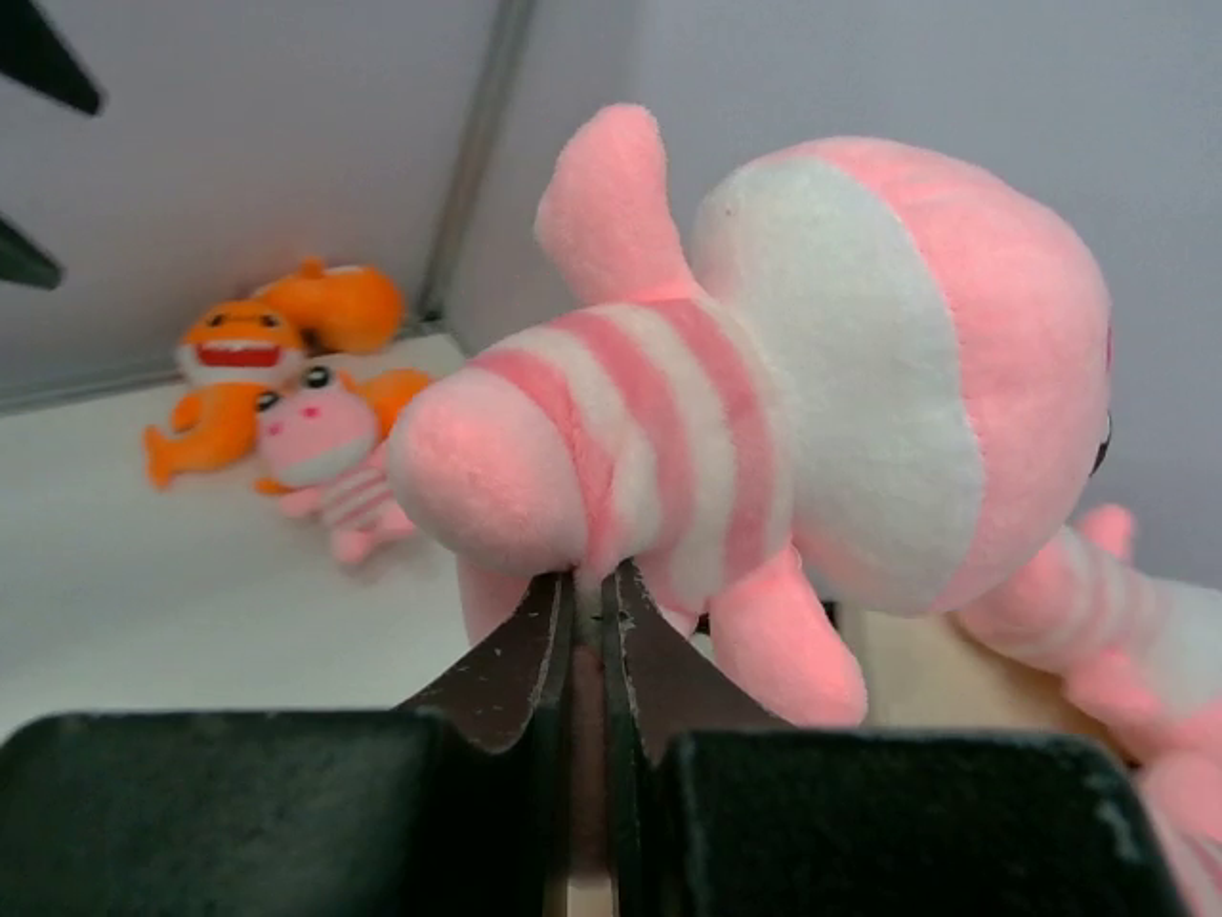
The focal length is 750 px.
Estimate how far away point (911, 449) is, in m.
0.14
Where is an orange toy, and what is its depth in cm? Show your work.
Location: (243, 348)
Opposite edges: (161, 486), (268, 308)
Apparent span = √((268 - 161)² + (486 - 308)²) = 208 px
True span ≈ 21.8 cm
Distance = focal length × true span / apparent span = 750 × 21.8 / 208 = 78.6 cm
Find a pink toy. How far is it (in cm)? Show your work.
Location: (319, 434)
Opposite edges: (300, 386), (365, 557)
Apparent span = √((365 - 300)² + (557 - 386)²) = 183 px
True span ≈ 18.0 cm
Distance = focal length × true span / apparent span = 750 × 18.0 / 183 = 73.8 cm
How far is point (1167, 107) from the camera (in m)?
0.45
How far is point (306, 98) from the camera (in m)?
0.74
